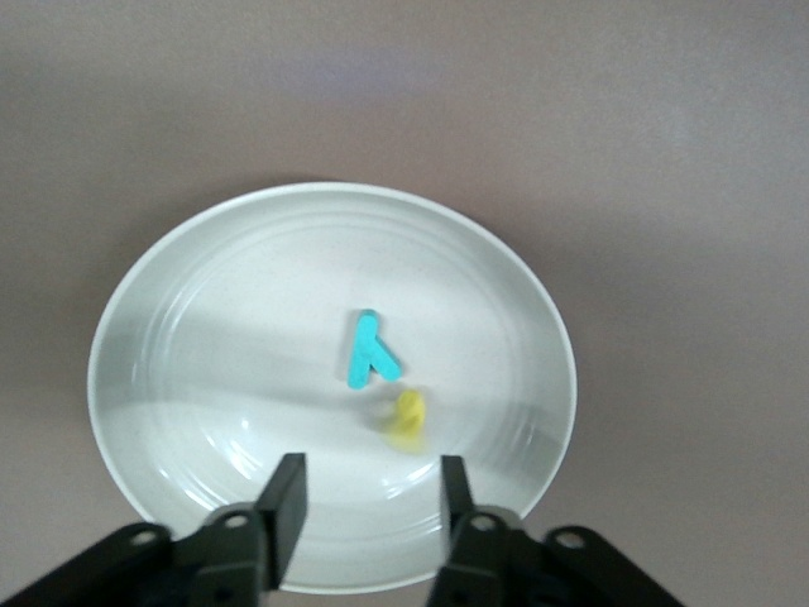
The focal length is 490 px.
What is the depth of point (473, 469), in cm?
23.6
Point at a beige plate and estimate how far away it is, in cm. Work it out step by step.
Pixel: (190, 304)
Opposite edges: (125, 277), (546, 490)
Apparent size = √((546 − 125)² + (490 − 277)²) = 472 px
Physical size ≈ 19.4 cm
Distance from the camera = focal length × physical size ÷ apparent size = 490 × 19.4 ÷ 472 = 20.1 cm
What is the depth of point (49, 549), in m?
0.249
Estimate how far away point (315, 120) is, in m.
0.182
